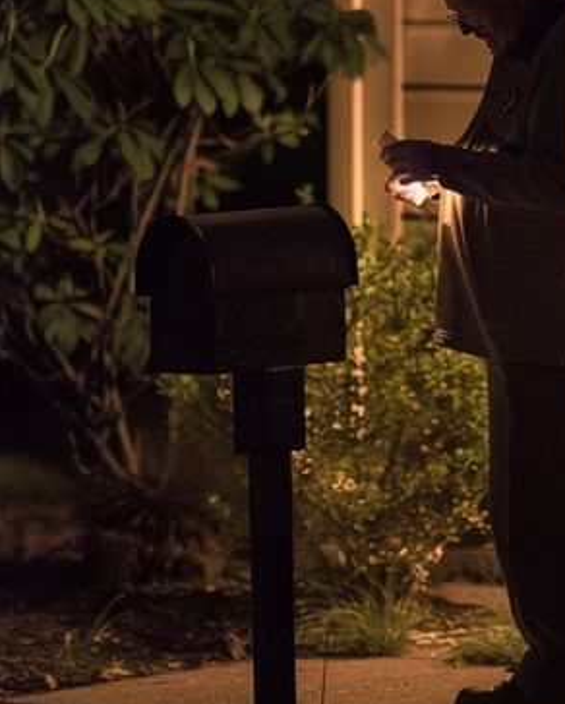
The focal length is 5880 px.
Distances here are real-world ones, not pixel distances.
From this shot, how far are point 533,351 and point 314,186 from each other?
6043 millimetres

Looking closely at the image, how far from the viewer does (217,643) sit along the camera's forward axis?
58.6 feet

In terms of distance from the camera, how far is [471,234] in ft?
46.4

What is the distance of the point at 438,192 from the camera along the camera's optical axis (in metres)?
14.4

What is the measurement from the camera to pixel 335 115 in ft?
64.2

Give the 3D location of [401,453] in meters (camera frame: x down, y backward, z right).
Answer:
(0.31, -18.07, 0.37)

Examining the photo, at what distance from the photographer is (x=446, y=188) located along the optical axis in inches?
542

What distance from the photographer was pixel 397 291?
59.3ft

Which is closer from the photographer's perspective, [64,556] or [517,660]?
[517,660]

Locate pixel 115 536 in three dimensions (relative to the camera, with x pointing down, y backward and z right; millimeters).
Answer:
(602, -19175, -546)

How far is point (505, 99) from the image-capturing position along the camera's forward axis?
1407cm

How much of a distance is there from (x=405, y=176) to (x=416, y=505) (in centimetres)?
431

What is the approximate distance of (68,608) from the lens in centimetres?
1882

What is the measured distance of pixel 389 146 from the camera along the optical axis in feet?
45.3

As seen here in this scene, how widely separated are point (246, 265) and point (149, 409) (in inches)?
279

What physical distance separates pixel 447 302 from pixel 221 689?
8.19 feet

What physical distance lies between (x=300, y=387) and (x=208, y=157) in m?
6.56

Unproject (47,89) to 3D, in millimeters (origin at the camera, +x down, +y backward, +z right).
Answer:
(-819, -18357, -735)

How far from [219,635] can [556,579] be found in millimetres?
3896
